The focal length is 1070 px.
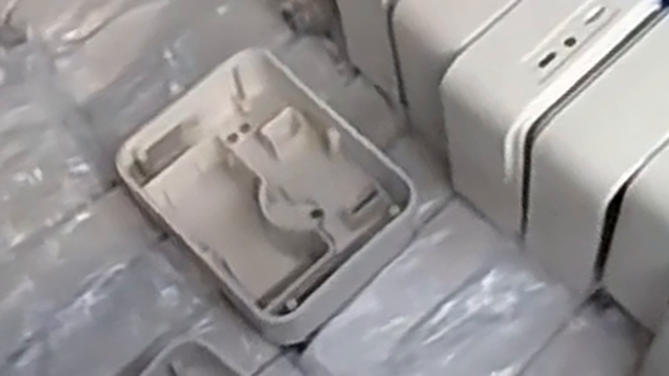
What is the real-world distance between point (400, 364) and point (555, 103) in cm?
15.5

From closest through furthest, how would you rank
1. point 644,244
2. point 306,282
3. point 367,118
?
point 644,244 → point 306,282 → point 367,118

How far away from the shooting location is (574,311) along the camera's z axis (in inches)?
20.51

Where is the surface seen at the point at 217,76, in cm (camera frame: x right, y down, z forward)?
(-6.0, -5.7, 54.7)

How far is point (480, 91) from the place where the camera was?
0.435 m

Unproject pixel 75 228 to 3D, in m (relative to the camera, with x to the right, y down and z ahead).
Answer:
(-0.132, 0.021, 0.546)

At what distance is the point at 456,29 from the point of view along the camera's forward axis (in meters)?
0.448

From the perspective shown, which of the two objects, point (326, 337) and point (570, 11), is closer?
point (570, 11)

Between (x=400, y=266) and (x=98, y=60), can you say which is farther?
(x=98, y=60)

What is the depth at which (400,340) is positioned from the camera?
51.8cm

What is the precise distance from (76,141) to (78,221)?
0.145 ft

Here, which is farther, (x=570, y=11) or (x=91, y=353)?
(x=91, y=353)

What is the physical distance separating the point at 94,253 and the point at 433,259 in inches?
6.68

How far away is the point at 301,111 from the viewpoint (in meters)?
0.557

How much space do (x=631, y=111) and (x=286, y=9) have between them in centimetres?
24.5

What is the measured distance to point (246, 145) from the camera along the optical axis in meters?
0.562

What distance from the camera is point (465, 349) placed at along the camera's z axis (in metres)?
0.514

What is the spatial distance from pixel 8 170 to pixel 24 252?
4.5cm

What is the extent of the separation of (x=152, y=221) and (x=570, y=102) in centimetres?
23.1

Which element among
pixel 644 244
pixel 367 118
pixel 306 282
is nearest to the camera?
pixel 644 244

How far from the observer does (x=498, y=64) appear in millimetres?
439

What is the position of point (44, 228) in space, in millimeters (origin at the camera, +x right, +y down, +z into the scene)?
(-148, 21, 545)

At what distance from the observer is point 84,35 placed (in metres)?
0.600
